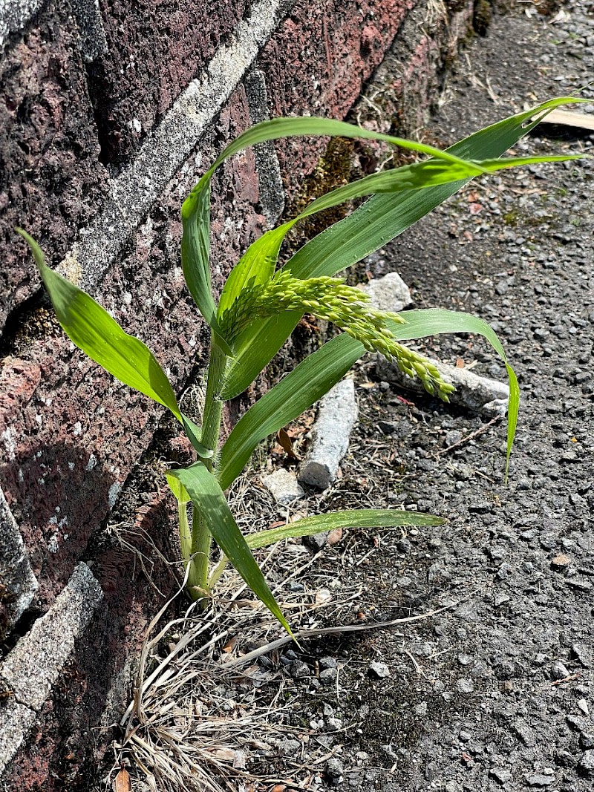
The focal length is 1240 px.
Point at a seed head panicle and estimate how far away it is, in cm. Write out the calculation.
Pixel: (335, 312)
Edge pixels: (244, 288), (453, 388)
Size in pixels = √((453 − 244)² + (388 − 288)²) = 232 px
Physical size ≈ 8.3 cm
Depth = focal length × physical size ÷ size in pixels = 1240 × 8.3 ÷ 232 = 44.4 cm
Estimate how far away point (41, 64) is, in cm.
44.1
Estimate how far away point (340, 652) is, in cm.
57.2
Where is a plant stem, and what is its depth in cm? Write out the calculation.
Pixel: (213, 444)
Edge pixels: (197, 596), (217, 347)
Size in pixels = √((217 − 197)² + (596 − 347)²) = 250 px
Physical size ≈ 10.5 cm
Depth = focal length × physical size ÷ size in pixels = 1240 × 10.5 ÷ 250 = 52.1 cm
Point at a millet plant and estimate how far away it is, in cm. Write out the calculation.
Pixel: (275, 320)
Edge pixels: (172, 491), (548, 102)
Size in pixels = √((548 − 172)² + (491 − 102)²) = 541 px
Physical size ≈ 21.9 cm
Depth = focal length × physical size ÷ size in pixels = 1240 × 21.9 ÷ 541 = 50.2 cm
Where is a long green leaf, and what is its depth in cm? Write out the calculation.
Pixel: (357, 189)
Edge pixels: (221, 294), (579, 157)
Size in pixels = √((579 − 221)² + (294 − 157)²) = 383 px
Physical size ≈ 13.8 cm
Depth = focal length × physical size ÷ size in pixels = 1240 × 13.8 ÷ 383 = 44.7 cm
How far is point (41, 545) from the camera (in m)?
0.468
